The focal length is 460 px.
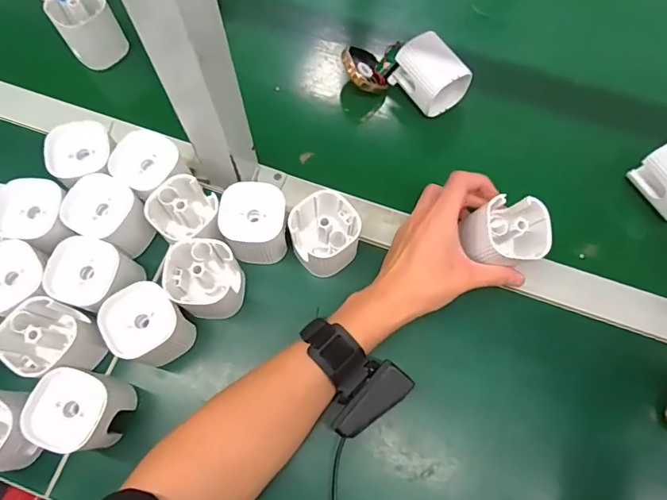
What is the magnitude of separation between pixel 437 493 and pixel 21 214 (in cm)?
42.2

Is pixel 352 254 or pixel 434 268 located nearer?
pixel 434 268

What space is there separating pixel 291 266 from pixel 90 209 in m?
0.18

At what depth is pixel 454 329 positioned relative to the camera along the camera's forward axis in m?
0.40

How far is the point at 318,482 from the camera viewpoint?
38.5 centimetres

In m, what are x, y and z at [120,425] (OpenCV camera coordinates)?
(-0.180, 0.148, 0.391)

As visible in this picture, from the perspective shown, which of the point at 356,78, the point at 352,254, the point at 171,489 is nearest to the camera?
the point at 171,489

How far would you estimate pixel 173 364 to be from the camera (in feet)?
1.35

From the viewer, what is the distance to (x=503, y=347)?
1.323 ft

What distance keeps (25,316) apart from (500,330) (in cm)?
39.2

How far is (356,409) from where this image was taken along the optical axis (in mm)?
362

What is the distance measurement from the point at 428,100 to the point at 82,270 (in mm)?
358

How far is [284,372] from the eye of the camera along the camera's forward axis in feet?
1.18

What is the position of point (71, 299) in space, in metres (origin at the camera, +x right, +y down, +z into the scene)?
(-0.212, 0.040, 0.374)

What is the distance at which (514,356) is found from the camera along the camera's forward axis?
0.40m

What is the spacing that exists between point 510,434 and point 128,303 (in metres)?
0.33

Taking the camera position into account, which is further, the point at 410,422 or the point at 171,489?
the point at 410,422

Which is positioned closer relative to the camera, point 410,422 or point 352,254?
point 410,422

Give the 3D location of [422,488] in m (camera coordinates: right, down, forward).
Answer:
(0.074, 0.197, 0.381)

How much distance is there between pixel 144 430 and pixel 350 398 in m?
0.18

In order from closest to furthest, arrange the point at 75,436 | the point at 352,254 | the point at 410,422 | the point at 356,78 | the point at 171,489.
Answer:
the point at 171,489, the point at 75,436, the point at 410,422, the point at 352,254, the point at 356,78

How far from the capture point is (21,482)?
36.7 centimetres

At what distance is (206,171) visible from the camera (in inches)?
18.60
